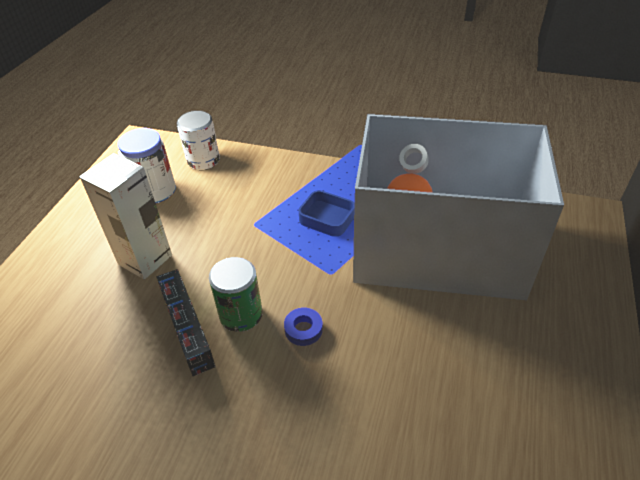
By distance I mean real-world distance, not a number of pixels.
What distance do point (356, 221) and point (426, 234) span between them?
11.2 centimetres

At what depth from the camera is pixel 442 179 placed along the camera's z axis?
1.03 meters

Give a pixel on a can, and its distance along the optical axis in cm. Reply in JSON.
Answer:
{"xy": [198, 140], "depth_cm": 115.5}

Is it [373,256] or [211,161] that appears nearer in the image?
[373,256]

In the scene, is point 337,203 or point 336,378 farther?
point 337,203

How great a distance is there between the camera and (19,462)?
0.77m

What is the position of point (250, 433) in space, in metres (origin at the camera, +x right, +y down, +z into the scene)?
(-0.100, 0.278, 0.789)

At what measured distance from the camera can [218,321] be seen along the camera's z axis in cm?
92.9

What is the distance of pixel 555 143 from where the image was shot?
7.801ft

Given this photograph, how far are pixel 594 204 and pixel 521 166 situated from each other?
0.772 feet

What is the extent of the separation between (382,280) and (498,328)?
0.21 meters

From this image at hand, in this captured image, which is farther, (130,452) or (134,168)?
(134,168)

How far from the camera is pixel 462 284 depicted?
93.7 centimetres

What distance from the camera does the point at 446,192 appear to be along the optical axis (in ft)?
3.44

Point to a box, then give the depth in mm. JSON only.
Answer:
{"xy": [186, 323], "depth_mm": 867}

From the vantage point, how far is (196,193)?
3.811 feet

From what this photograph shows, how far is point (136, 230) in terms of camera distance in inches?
36.62

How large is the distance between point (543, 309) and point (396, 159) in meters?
0.37

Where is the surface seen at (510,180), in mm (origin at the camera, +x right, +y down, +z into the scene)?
(349, -109, 1007)
